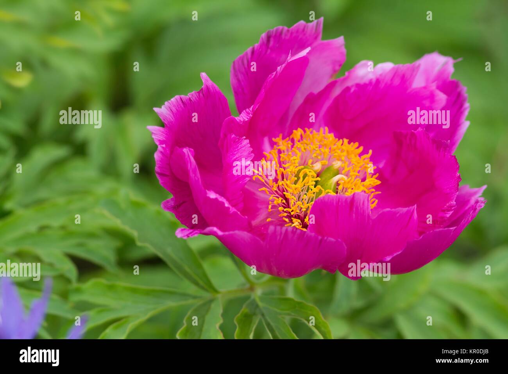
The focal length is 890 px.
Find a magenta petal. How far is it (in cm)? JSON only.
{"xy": [283, 250], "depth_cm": 29.0}
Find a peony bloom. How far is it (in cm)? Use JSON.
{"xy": [319, 159], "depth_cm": 34.1}
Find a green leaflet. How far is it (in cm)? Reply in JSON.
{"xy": [125, 304], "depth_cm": 32.4}
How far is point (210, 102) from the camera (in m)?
0.31
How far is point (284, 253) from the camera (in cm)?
29.0
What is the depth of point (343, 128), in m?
0.34
